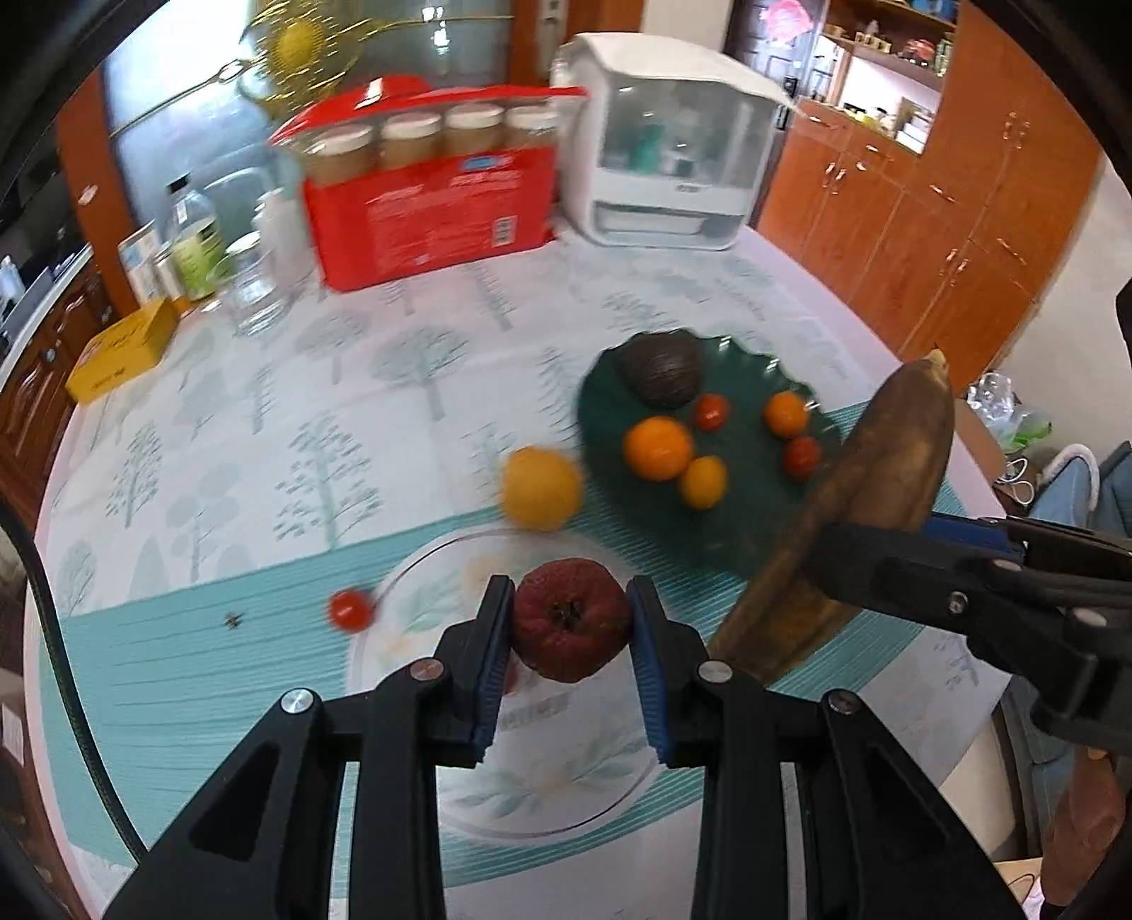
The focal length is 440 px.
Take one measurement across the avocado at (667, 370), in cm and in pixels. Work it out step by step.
Physical size ≈ 6.9 cm
Edges: (620, 375), (706, 367)
Size in pixels = √((706 − 620)² + (375 − 367)²) = 86 px
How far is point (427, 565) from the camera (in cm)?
26.8
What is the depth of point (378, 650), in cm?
23.4
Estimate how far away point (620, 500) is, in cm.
27.9
